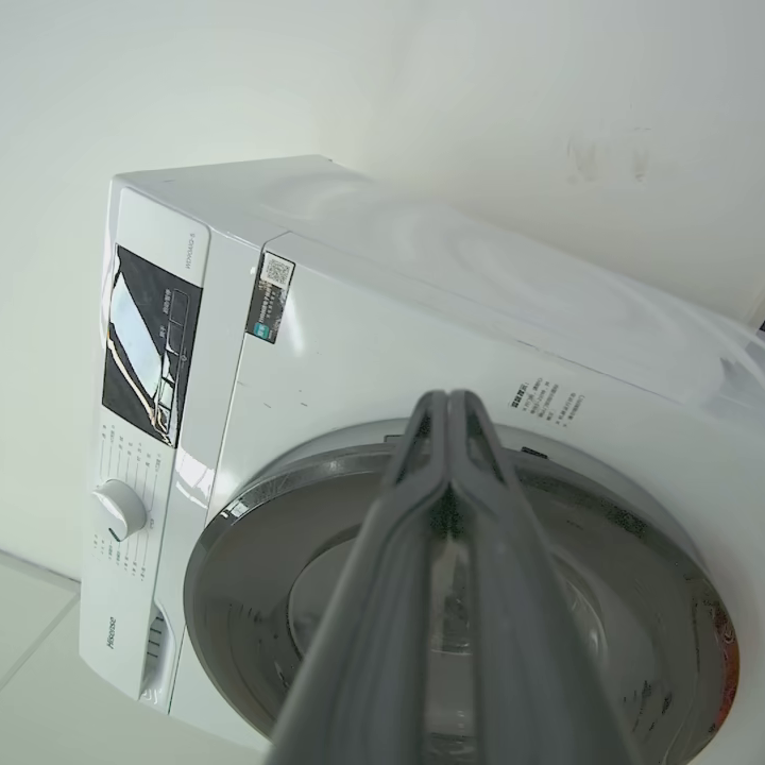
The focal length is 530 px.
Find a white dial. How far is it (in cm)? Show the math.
Position in the image: (119, 503)
Endpoints: (98, 487), (133, 531)
Size in pixels = sqrt((133 - 98)**2 + (531 - 487)**2) = 56 px
Actual size ~ 5.2 cm
Distance = focal length * actual size / size in pixels = 530 * 5.2 / 56 = 49.2 cm
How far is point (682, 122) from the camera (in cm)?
81.9
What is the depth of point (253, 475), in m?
0.45
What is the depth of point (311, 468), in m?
0.37
